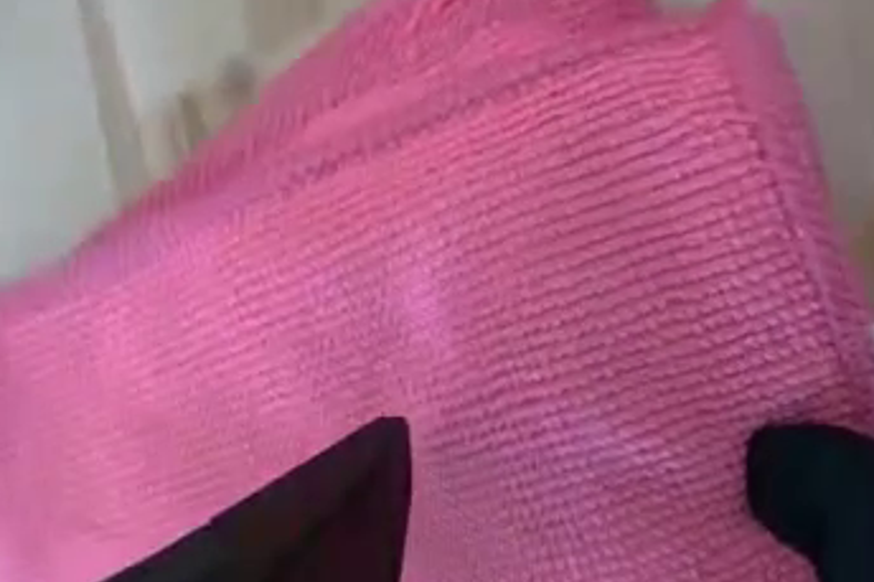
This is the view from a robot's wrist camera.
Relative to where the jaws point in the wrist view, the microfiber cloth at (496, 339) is 1.6cm up.
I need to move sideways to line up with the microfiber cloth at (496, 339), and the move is 1.6cm left.
